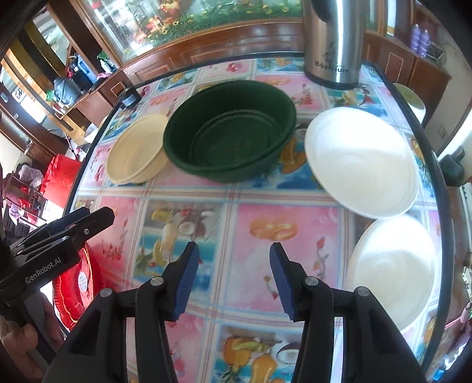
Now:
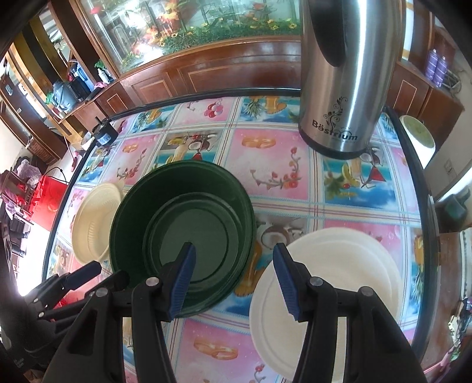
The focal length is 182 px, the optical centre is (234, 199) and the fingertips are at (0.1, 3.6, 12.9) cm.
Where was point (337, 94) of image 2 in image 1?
[329, 40]
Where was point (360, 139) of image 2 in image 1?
[350, 72]
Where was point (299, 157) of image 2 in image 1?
[309, 88]
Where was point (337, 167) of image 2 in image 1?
[338, 94]
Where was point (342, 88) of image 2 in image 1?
[332, 36]
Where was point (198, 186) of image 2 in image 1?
[240, 101]
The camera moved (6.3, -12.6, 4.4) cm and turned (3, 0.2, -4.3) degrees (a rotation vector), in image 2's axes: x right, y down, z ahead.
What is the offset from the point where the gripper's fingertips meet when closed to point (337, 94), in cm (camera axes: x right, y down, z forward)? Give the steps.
In image 1: (329, 40)
Lens distortion: too large to triangulate
Estimated depth ≈ 15.3 cm
Right of the camera ≈ 11.5 cm
Down from the camera ≈ -11.7 cm
Offset = (right, down, depth) − fingertips = (11.5, -11.7, 15.3) − (0.1, 3.6, 12.9) = (11.4, -15.3, 2.4) cm
Between the fingers? no
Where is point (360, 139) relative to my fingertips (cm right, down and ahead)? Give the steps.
In image 1: (350, 72)
Lens distortion: too large to triangulate
Estimated depth ≈ 19.1 cm
Right of the camera ≈ 16.9 cm
Down from the camera ≈ -8.0 cm
Offset = (right, down, depth) − fingertips = (16.9, -8.0, 19.1) − (0.1, 3.6, 12.9) = (16.8, -11.6, 6.2) cm
Between the fingers? no
